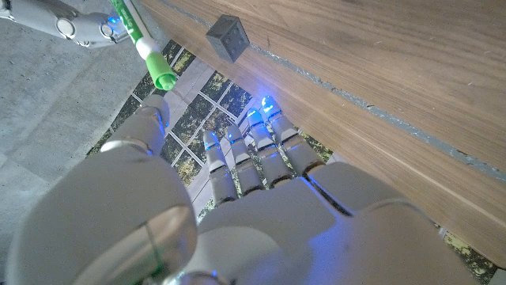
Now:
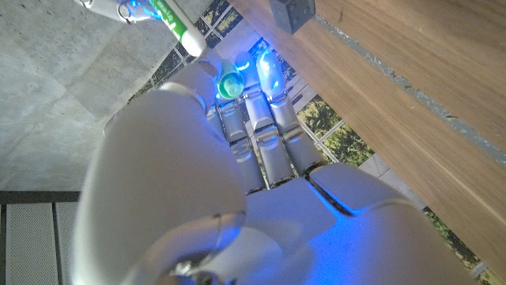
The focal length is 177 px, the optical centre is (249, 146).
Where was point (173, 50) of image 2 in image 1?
[131, 95]
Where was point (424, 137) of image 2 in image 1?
[360, 128]
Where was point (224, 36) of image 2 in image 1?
[180, 75]
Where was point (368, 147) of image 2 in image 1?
[326, 148]
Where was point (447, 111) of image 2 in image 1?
[365, 102]
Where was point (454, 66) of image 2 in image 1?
[355, 66]
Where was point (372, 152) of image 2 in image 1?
[331, 152]
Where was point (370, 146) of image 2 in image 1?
[327, 147]
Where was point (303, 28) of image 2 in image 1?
[243, 57]
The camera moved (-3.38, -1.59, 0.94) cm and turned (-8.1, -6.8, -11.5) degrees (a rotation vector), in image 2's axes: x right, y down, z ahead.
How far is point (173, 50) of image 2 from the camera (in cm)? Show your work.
In image 1: (131, 95)
Lens distortion: small, but non-square pixels can throw off triangulation
Estimated depth ≈ 90.0 cm
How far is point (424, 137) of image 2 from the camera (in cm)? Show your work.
In image 1: (360, 128)
Lens distortion: small
With the camera's turn undone = (360, 128) rotated by (8.1, 6.8, 11.5) degrees = (398, 127)
Parallax in x = 398 - 424 = -26 px
Pixels from centre = 398 - 249 = 149 px
Depth = (focal length · move right - pixels from centre · move ahead) / parallax = (177 · (-3.38) - 149 · 0.94) / (-26) = (-598.26 - 140.06) / (-26) = -738.32 / (-26) = 28.4 cm
